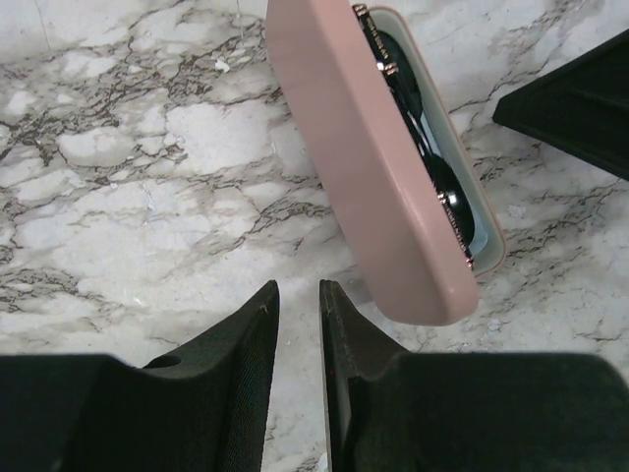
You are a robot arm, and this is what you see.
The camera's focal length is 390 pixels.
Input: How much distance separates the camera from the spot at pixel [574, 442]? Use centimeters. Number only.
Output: 2.9
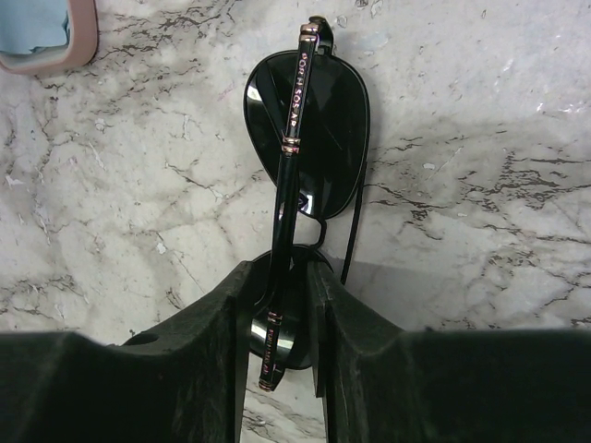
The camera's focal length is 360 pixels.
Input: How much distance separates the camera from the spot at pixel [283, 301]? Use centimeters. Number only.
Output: 15.2
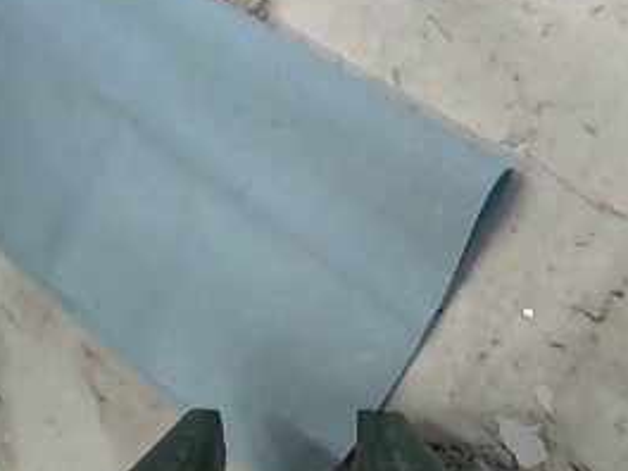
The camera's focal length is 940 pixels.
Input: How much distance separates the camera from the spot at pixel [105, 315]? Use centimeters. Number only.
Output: 18.0
